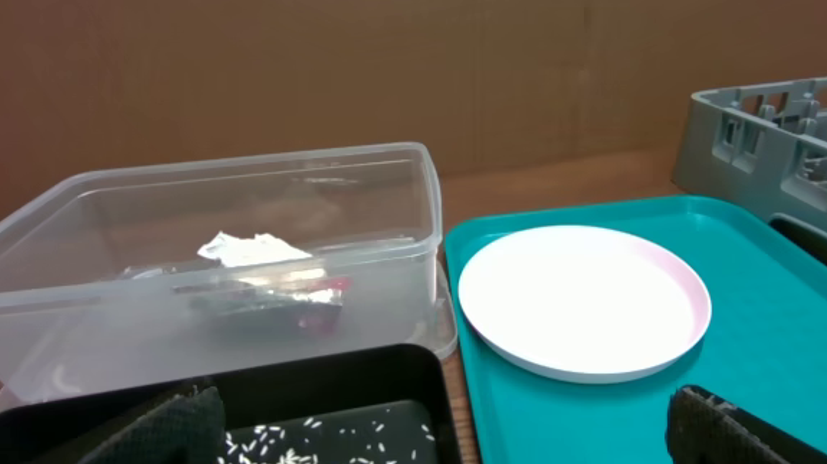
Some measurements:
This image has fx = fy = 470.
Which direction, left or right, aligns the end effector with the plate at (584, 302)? right
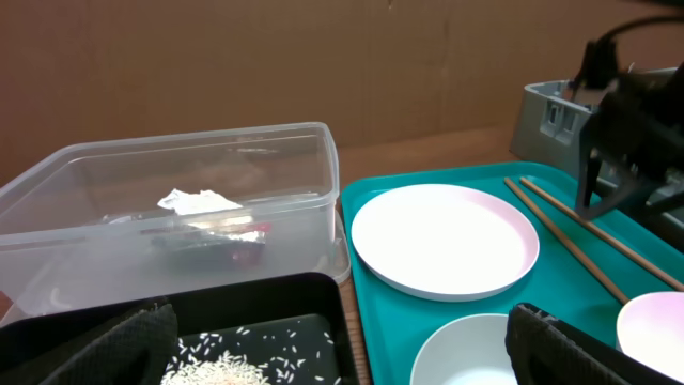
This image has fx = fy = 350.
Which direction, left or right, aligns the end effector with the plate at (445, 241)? right
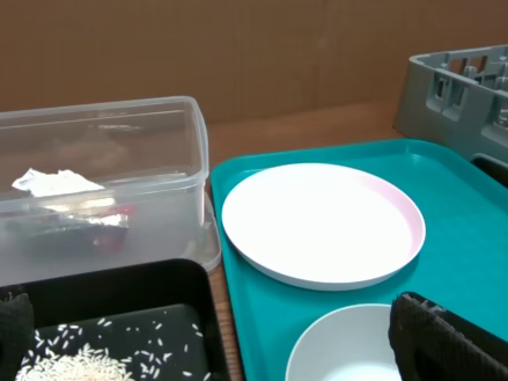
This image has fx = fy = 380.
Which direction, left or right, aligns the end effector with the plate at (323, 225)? right
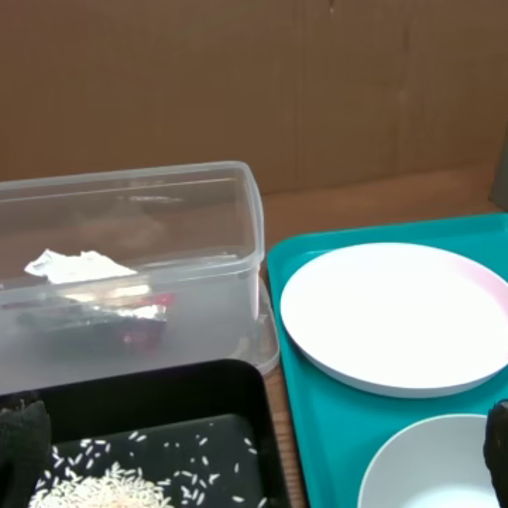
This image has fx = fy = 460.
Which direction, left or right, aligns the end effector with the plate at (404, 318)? right
